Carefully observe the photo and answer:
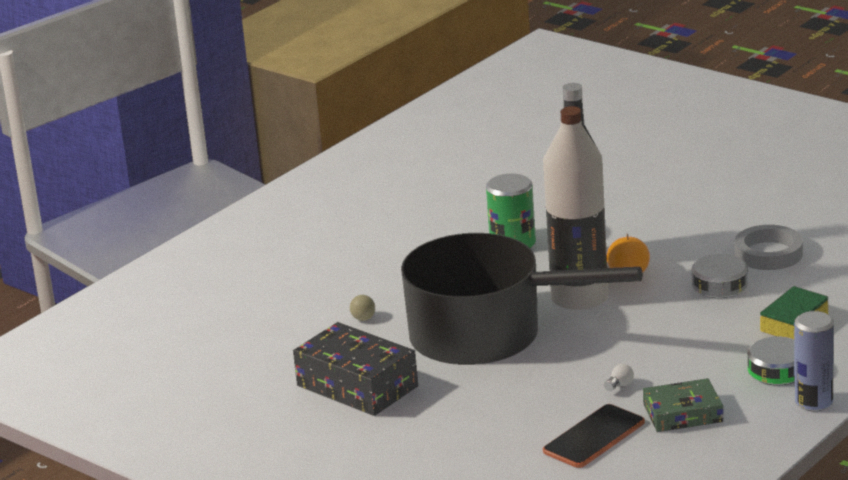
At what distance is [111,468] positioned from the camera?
10.745 feet

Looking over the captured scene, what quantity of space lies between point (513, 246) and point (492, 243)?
0.124 feet

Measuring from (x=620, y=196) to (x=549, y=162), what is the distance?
43.5 cm

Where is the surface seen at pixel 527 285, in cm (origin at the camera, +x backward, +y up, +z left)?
(-343.7, -6.6, -15.1)

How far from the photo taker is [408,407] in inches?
132.23

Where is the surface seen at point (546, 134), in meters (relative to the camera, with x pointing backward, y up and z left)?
(-4.120, 0.184, -0.214)

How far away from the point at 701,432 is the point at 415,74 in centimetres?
197.3

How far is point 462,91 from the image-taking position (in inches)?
169.55

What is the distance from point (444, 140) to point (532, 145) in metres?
0.159

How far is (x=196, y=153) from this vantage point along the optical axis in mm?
4562

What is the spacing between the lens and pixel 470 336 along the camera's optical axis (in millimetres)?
3425

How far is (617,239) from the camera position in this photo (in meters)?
3.638

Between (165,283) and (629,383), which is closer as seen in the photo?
(629,383)

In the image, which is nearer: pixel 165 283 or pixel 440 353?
pixel 440 353

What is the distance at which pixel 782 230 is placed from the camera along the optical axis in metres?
3.693

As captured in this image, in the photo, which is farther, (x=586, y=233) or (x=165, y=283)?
(x=165, y=283)

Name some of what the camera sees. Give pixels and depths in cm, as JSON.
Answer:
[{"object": "ball", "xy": [362, 307], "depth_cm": 356.4}, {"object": "can", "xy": [772, 360], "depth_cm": 333.1}]

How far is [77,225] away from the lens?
14.381ft
